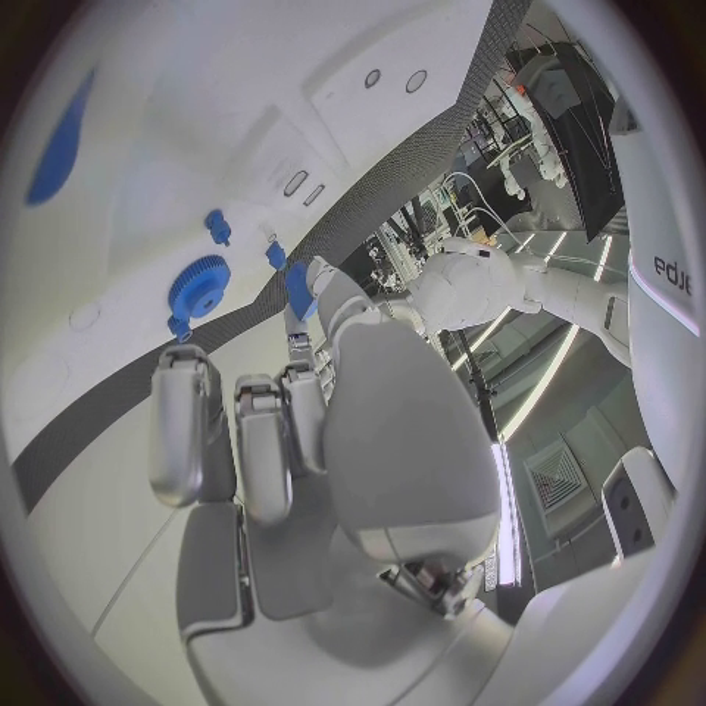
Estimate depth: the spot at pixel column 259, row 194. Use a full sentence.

The camera's distance to the spot at pixel column 259, row 194 comes out to 12.2 cm.

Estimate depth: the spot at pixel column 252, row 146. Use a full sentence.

The camera's distance to the spot at pixel column 252, row 146 comes out to 8.6 cm.

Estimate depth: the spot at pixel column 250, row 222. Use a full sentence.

The camera's distance to the spot at pixel column 250, row 222 comes out to 15.2 cm.

